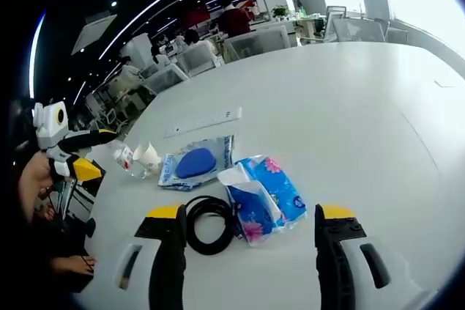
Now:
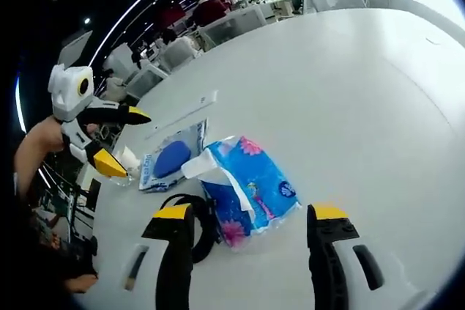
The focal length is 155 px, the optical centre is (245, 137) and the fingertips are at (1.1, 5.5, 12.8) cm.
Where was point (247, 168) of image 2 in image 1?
[270, 183]
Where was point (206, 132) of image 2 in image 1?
[233, 146]
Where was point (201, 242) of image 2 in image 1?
[223, 236]
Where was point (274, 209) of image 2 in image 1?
[288, 215]
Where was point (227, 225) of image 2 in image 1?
[249, 224]
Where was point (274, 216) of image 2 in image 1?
[288, 220]
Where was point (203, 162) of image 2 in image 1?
[237, 173]
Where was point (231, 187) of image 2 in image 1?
[258, 196]
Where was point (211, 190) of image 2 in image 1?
[236, 196]
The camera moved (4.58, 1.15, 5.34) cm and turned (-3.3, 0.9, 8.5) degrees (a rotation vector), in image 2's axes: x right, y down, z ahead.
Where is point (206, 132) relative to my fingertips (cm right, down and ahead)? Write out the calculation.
Match in image 1: (233, 146)
Lens distortion: small
Corrected for the turn = (233, 146) rotated by (3.3, -0.9, -8.5) degrees = (231, 139)
Disparity in x = 231 - 206 = 25 px
Pixels from centre = 231 - 245 = -14 px
Depth = (focal length * move right - pixels from centre * move ahead) / disparity = (155 * 4.58 - (-14) * 5.34) / 25 = (709.9 - (-74.76)) / 25 = 784.66 / 25 = 31.4 cm
Right of the camera ~ -7.9 cm
Down from the camera ~ -1.2 cm
From the fingertips = (right, down, depth) - fingertips = (-7.9, -1.2, 31.4) - (1.1, 5.5, 12.8) = (-9.0, -6.7, 18.6) cm
Between the fingers? no
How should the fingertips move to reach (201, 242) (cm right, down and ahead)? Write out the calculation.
Match in image 1: (223, 236)
Lens distortion: too large to triangulate
Depth ~ 18.0 cm
Right of the camera ~ -6.2 cm
Down from the camera ~ 15.0 cm
From the fingertips = (right, down, depth) - fingertips = (-6.2, 15.0, 18.0) - (1.1, 5.5, 12.8) = (-7.3, 9.5, 5.2) cm
Between the fingers? no
